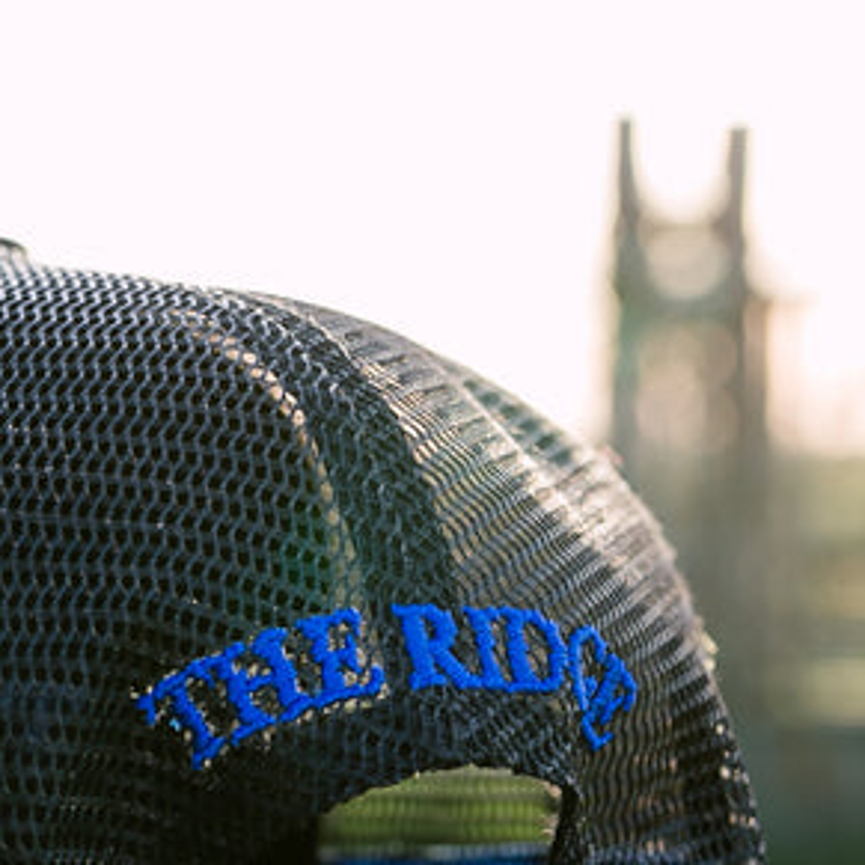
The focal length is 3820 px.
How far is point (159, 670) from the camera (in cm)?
49.7
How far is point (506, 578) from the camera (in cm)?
52.3
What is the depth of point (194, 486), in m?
0.508
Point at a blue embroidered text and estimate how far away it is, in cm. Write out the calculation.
Pixel: (358, 670)
Edges: (138, 700), (613, 652)
Apparent span = √((613 − 138)² + (700 − 652)²) = 477 px
Real span ≈ 6.3 cm
Depth = focal length × real span ÷ apparent span = 3820 × 6.3 ÷ 477 = 50.5 cm
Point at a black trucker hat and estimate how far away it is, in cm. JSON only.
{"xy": [22, 789], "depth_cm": 49.2}
